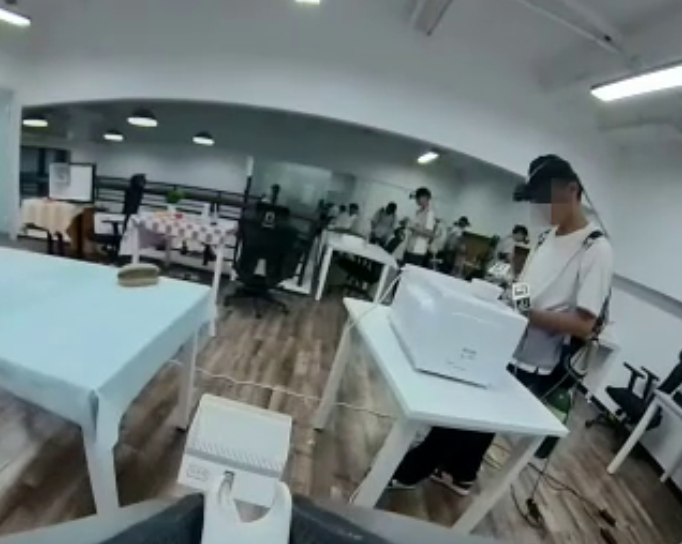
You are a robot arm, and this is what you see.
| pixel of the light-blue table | (28, 320) |
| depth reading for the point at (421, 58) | 3.55 m |
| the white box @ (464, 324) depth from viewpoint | 0.97 m |
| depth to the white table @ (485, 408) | 0.91 m |
